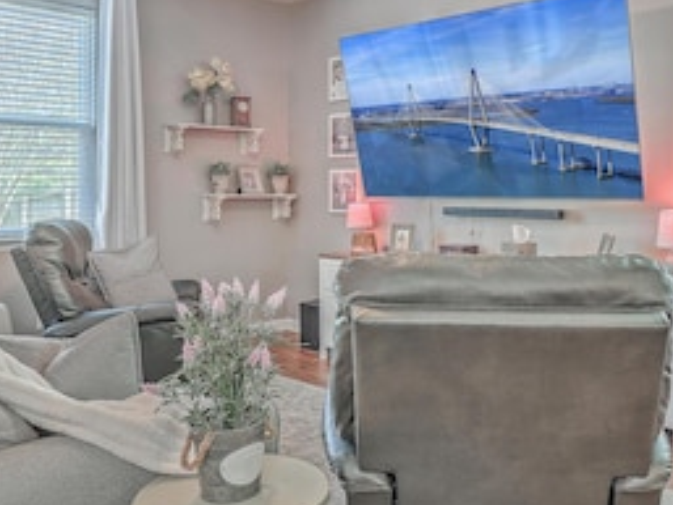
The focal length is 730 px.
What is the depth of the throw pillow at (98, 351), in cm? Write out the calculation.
Endpoints: (43, 372), (141, 371)
Real span ≈ 23.7 cm
Apparent span = sqrt((141 - 43)^2 + (372 - 371)^2) = 98 px
Depth = focal length * real span / apparent span = 730 * 23.7 / 98 = 176.5 cm
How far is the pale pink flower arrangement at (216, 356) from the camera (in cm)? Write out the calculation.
Endpoints: (223, 279), (223, 431)
Real span ≈ 30.6 cm
Apparent span = 431 - 279 = 152 px
Depth = focal length * real span / apparent span = 730 * 30.6 / 152 = 147.0 cm
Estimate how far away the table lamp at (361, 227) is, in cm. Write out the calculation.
Endpoints: (360, 200), (362, 254)
Real span ≈ 37.6 cm
Apparent span = sqrt((362 - 360)^2 + (254 - 200)^2) = 54 px
Depth = focal length * real span / apparent span = 730 * 37.6 / 54 = 508.3 cm
